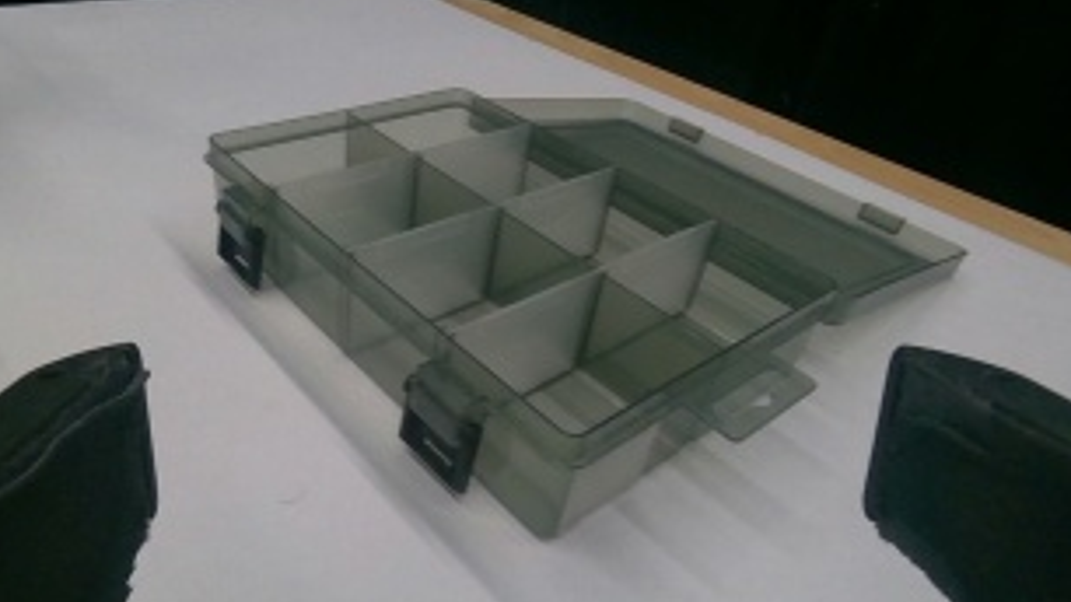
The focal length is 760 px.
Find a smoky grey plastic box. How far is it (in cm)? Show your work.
Location: (565, 267)
Edges: (212, 153), (786, 405)
Size in pixels = √((786 - 212)² + (405 - 153)²) = 627 px
Real size ≈ 21.4 cm
Distance = focal length × real size / size in pixels = 760 × 21.4 / 627 = 25.9 cm
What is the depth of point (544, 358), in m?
0.244
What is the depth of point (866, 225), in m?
0.365
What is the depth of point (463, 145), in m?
0.310
